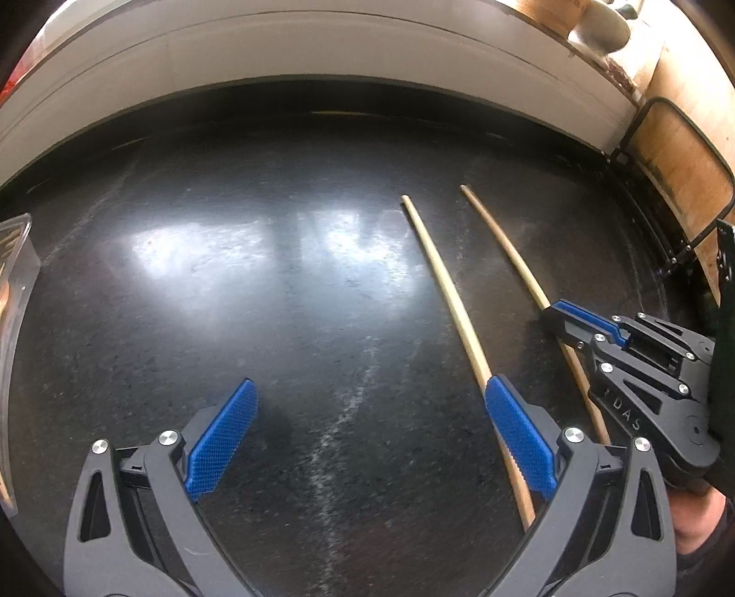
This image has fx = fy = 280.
What's the range from the camera to pixel <199, 306>?
A) 241 millimetres
B) 73 millimetres
C) 132 millimetres
D) 440 millimetres

C) 132 millimetres

How far is it from pixel <583, 406> over to pixel <199, 306>?
A) 377 millimetres
B) 249 millimetres

B) 249 millimetres

camera to pixel <491, 459> distance pls
A) 120 millimetres
B) 67 millimetres

A) 120 millimetres

In this picture, how far from the camera is pixel <434, 449>?
A) 78 millimetres
B) 120 millimetres

B) 120 millimetres

Nearer to camera: pixel <583, 406>, or pixel <491, 182>?
A) pixel <583, 406>
B) pixel <491, 182>

A) pixel <583, 406>

